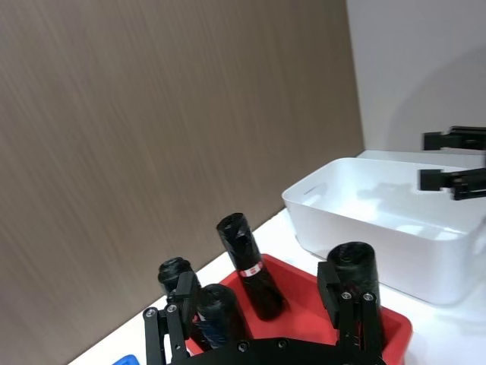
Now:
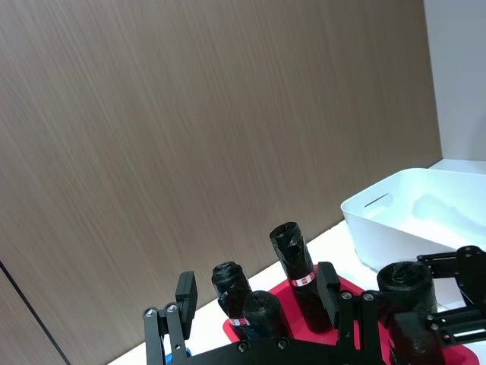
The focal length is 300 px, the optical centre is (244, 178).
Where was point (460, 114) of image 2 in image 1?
[380, 109]
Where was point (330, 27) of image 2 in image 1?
[267, 20]
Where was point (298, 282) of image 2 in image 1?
[246, 272]
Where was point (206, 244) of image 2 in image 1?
[147, 242]
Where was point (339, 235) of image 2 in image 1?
[280, 224]
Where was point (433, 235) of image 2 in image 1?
[364, 218]
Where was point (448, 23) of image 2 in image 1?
[369, 25]
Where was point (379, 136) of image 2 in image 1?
[313, 128]
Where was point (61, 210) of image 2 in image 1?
out of view
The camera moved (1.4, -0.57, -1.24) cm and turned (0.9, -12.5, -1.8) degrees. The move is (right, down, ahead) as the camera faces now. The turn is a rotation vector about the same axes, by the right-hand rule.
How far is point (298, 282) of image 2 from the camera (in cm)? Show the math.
Same point in image 1: (246, 272)
Lens distortion: small
With the camera's turn undone = (246, 272) rotated by (-0.9, 12.5, 1.8) degrees = (310, 281)
Disparity in x = 310 - 298 = 12 px
Pixels from centre = 310 - 244 = 66 px
Depth = (focal length * move right - pixels from centre * move ahead) / disparity = (300 * 1.4 - 66 * (-1.24)) / 12 = (420 - (-81.84)) / 12 = 501.84 / 12 = 41.8 cm
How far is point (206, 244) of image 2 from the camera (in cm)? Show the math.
Same point in image 1: (147, 242)
Lens distortion: small
With the camera's turn undone = (147, 242) rotated by (-0.9, 12.5, 1.8) degrees = (213, 242)
Disparity in x = 213 - 206 = 7 px, too small to triangulate
Depth by eye ~ 57.2 cm
